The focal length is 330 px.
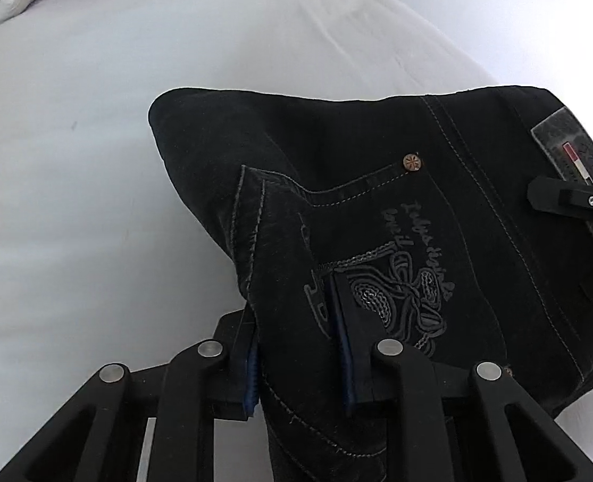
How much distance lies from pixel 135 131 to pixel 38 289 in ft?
0.60

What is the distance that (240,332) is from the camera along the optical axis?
94 mm

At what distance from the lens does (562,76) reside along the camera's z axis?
945mm

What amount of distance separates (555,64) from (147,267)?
1657 mm

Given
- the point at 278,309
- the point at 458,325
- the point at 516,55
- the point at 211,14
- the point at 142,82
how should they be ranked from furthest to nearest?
1. the point at 516,55
2. the point at 211,14
3. the point at 142,82
4. the point at 458,325
5. the point at 278,309

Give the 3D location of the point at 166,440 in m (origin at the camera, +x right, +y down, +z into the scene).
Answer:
(-0.025, 0.040, 0.052)

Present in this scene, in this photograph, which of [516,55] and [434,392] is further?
[516,55]

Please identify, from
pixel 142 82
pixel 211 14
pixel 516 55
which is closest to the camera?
pixel 142 82

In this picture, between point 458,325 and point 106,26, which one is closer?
point 458,325

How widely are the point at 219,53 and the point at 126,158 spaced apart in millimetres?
231

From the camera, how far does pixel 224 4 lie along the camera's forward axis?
0.52 metres

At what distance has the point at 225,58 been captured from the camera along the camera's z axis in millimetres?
392

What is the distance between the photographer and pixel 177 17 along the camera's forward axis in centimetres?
45.6

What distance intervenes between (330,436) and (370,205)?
0.11 meters

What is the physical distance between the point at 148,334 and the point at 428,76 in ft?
1.77

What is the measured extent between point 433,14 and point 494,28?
473mm

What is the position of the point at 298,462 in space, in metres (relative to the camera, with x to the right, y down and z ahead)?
(0.000, 0.065, 0.080)

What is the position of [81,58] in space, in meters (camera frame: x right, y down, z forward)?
(-0.324, -0.257, 0.352)

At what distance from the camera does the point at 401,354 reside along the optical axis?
0.08 m

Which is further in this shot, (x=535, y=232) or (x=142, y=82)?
(x=142, y=82)

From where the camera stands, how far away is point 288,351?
0.09 meters

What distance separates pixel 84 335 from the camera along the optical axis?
0.18m

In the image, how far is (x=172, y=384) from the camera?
6.7 centimetres
